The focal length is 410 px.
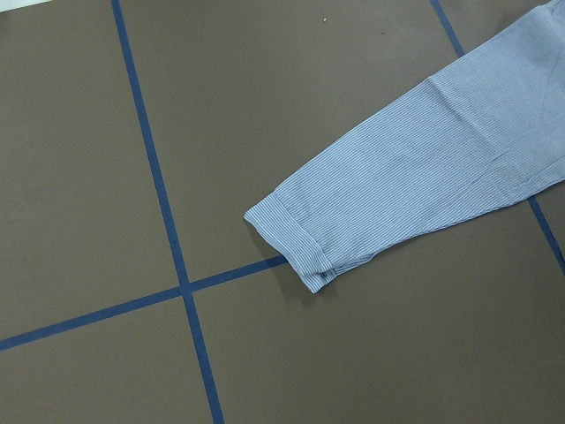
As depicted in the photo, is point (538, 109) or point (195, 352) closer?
point (195, 352)

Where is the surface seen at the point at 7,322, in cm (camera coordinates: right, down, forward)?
(-27.5, 10.8, 40.8)

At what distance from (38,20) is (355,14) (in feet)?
1.30

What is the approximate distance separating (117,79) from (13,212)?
0.620 ft

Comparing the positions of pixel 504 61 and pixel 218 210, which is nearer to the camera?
pixel 218 210

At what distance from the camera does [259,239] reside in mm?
443

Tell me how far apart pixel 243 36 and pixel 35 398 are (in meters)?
0.46

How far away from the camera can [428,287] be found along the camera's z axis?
437 mm

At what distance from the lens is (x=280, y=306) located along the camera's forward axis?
1.395 feet

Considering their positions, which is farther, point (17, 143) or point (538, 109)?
point (538, 109)

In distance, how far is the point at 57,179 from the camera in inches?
17.73

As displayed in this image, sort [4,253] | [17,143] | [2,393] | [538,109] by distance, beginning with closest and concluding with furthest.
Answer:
[2,393] < [4,253] < [17,143] < [538,109]

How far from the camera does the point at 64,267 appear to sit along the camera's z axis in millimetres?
425

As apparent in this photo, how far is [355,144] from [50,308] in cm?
36.9

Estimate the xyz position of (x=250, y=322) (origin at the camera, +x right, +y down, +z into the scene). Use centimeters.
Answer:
(-3.3, 11.1, 41.9)

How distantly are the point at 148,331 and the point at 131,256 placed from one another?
80mm

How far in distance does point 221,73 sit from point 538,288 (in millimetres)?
433

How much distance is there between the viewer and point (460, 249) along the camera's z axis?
0.45 m

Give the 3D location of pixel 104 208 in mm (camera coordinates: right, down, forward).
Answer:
(-193, -6, 444)

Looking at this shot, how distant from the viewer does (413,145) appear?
47.9cm

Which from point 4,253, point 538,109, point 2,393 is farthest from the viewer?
point 538,109

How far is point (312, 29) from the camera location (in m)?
0.52

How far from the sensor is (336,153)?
47.2cm
